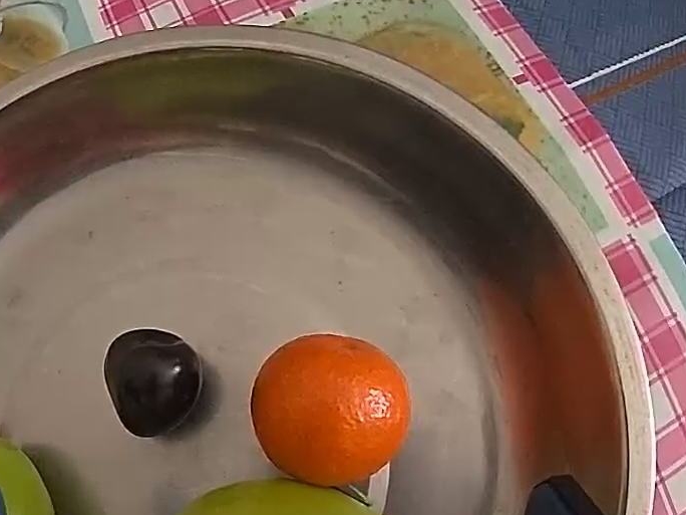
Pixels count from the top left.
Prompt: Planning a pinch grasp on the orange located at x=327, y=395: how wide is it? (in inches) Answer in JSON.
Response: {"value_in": 1.4}

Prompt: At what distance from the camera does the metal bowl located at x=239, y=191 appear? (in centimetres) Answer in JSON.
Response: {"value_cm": 18.1}

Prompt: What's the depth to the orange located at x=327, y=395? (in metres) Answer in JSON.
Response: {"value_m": 0.131}

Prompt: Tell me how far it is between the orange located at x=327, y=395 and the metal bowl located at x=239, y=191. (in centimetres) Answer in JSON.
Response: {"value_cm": 7.6}

